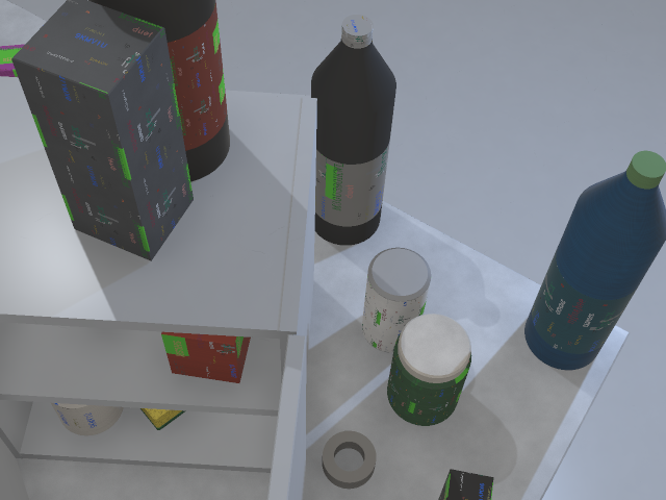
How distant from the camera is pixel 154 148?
632 mm

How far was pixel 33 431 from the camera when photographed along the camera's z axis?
931 millimetres

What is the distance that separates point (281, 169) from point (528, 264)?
49.32 inches

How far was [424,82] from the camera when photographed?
2.206m

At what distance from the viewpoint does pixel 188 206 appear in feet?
2.401

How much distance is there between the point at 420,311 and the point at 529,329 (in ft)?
0.460

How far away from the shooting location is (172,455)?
921 mm

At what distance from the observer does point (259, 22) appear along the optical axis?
2.309m

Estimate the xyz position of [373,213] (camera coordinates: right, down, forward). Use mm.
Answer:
(47, -44, 1053)

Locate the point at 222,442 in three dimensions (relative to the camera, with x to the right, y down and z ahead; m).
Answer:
(-0.115, 0.200, 0.930)

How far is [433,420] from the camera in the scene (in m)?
0.943

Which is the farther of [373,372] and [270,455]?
[373,372]

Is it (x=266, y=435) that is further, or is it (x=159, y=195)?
(x=266, y=435)

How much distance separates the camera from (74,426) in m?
0.906

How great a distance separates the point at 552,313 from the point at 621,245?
152 mm

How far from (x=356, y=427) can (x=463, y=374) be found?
143mm

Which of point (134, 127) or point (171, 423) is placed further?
point (171, 423)

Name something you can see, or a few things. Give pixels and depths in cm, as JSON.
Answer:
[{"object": "jar", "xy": [429, 369], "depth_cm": 86.7}, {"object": "bottle", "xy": [598, 264], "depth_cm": 83.0}, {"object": "box", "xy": [109, 123], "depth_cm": 57.0}]
